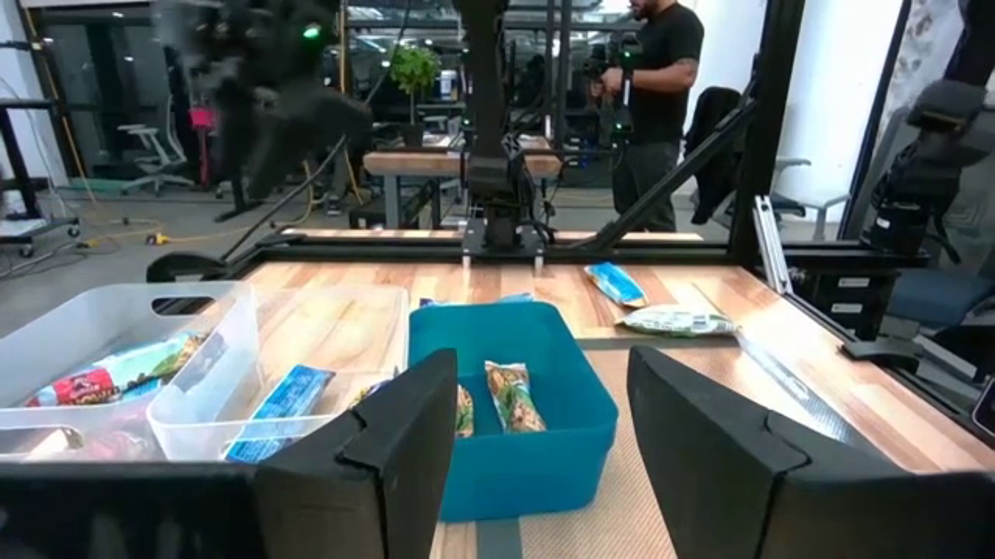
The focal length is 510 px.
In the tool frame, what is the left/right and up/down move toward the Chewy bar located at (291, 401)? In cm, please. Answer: 16.7 centimeters to the left, then 15.4 centimeters down
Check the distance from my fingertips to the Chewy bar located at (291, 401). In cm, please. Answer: ~31.9 centimeters
